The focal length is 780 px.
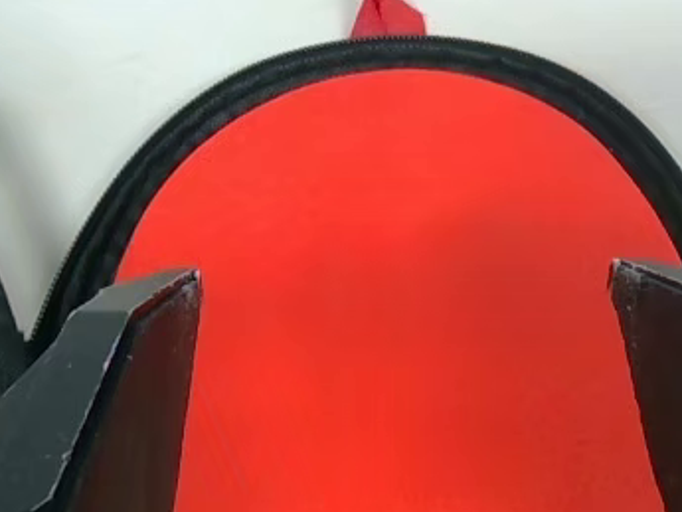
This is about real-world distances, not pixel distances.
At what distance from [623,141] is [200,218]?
0.110 meters

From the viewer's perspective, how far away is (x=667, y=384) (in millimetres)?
90

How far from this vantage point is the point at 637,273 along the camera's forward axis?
9.8 cm

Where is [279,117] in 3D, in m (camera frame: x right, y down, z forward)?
(-0.016, -0.037, 0.206)

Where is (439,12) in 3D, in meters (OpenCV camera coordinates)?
(0.030, -0.074, 0.233)

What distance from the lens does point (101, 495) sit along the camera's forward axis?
66 millimetres

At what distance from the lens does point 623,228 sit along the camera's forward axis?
0.620ft

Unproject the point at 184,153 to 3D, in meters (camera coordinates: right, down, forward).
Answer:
(-0.041, -0.027, 0.204)

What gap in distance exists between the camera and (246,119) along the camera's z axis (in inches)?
8.15

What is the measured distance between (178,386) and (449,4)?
178mm

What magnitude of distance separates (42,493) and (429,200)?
0.141 meters

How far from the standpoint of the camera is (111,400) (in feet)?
0.224

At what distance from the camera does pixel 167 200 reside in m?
0.195

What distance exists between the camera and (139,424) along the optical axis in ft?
0.245

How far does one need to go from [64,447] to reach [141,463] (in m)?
0.013

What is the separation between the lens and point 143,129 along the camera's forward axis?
22.0 centimetres

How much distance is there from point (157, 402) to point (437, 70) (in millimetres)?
154
